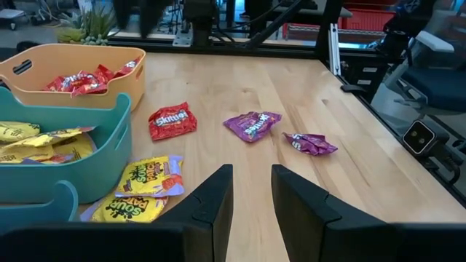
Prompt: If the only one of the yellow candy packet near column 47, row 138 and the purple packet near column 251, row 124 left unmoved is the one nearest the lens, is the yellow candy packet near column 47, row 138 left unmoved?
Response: yes

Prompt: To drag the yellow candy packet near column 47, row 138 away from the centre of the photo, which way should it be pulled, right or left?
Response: left

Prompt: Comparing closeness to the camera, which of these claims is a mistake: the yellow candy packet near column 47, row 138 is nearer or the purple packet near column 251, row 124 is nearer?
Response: the purple packet is nearer

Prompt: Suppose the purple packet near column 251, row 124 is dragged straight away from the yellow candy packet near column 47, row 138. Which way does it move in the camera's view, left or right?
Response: right

